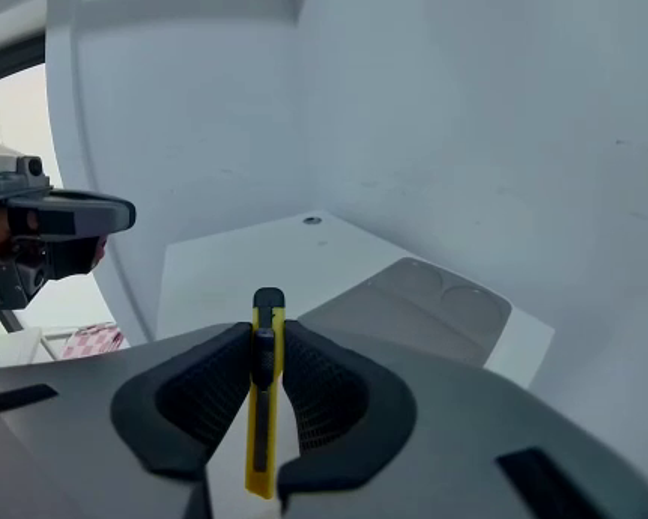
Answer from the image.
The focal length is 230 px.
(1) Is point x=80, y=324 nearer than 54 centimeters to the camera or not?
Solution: No.
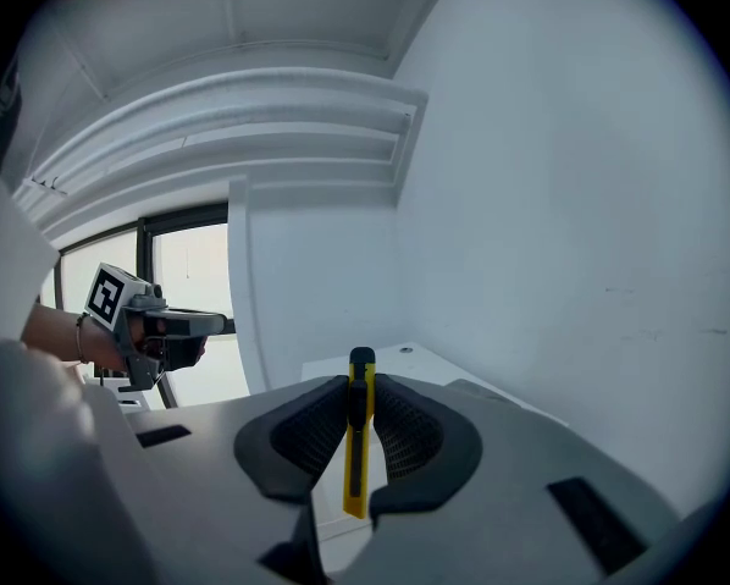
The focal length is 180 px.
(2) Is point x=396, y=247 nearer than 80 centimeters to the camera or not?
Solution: No.
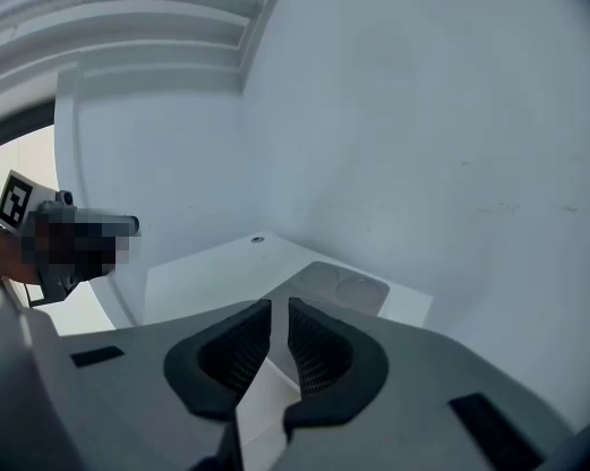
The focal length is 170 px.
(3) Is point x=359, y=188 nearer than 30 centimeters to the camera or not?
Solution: No.
